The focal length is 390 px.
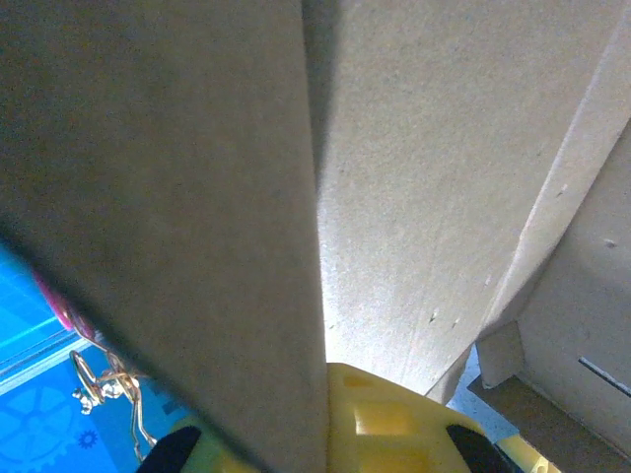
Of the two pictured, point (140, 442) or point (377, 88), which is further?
point (140, 442)

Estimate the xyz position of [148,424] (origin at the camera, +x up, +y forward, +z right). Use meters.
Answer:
(-0.340, 0.707, -0.312)

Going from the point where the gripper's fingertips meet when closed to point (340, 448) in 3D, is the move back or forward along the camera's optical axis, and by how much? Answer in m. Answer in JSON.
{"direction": "back", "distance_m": 0.035}

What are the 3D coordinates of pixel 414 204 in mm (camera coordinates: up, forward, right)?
(11, 121, 31)

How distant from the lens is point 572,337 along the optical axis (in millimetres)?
289

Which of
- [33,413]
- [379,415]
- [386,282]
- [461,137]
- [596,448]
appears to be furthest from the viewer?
[33,413]

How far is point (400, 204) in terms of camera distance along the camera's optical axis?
4.55 inches

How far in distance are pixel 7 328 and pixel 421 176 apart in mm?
735

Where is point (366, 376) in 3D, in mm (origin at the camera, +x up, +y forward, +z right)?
(-29, 81, 10)

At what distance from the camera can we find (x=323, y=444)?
6.3 cm

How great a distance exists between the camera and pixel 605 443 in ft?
1.03

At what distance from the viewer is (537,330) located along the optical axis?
31.1 centimetres

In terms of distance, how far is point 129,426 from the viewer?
699 millimetres

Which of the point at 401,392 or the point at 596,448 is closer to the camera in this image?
the point at 401,392

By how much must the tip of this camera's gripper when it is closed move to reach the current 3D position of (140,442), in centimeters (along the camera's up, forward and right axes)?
(-33.3, 60.0, -32.1)

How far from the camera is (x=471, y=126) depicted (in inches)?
4.61

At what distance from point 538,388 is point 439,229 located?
11.10 inches

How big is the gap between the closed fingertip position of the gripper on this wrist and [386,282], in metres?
0.05

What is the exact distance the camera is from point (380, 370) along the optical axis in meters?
0.18

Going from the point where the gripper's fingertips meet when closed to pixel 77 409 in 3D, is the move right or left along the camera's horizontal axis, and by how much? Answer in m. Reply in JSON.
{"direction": "left", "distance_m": 0.436}

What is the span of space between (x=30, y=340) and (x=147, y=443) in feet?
0.91

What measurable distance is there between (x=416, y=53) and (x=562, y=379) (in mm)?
329

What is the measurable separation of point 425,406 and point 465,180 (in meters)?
0.09

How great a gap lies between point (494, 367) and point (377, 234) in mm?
259

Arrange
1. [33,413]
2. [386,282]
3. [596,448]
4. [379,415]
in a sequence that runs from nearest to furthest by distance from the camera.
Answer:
[379,415] < [386,282] < [596,448] < [33,413]

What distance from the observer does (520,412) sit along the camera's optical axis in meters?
0.33

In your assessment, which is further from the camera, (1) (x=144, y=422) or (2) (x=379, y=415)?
(1) (x=144, y=422)
